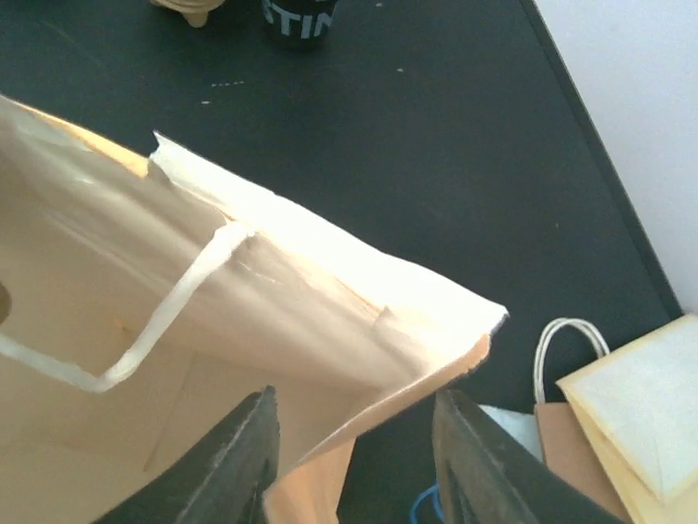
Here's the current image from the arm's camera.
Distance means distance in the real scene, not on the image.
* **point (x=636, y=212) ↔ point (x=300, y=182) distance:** 382mm
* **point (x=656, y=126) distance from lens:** 437mm
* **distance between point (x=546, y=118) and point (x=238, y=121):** 341mm
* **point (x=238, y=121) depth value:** 405mm
